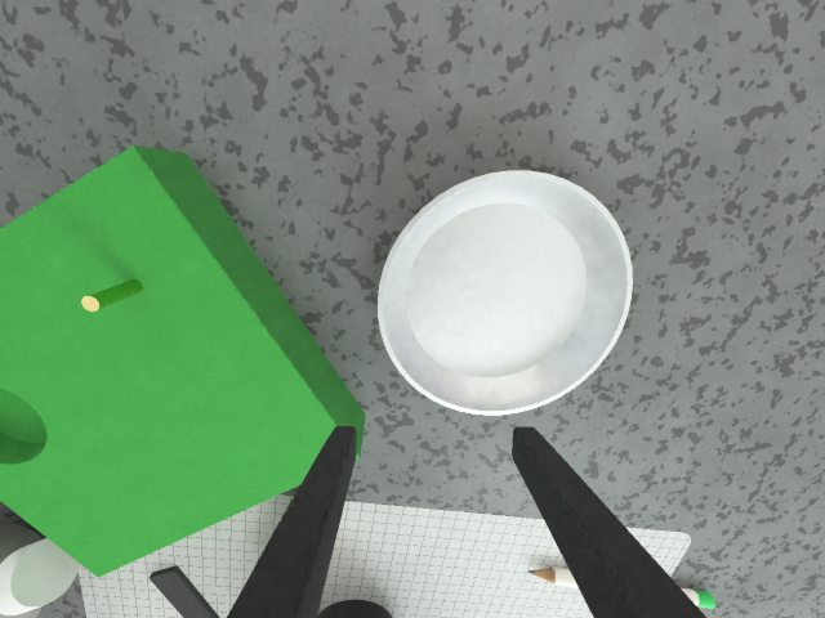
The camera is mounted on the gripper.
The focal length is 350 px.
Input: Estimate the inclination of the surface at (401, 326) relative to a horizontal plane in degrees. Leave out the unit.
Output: 47
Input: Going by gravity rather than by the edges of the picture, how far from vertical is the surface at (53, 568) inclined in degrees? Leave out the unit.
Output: 0
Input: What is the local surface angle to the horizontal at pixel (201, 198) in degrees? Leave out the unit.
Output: 90
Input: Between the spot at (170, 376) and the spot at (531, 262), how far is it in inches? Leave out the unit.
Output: 7
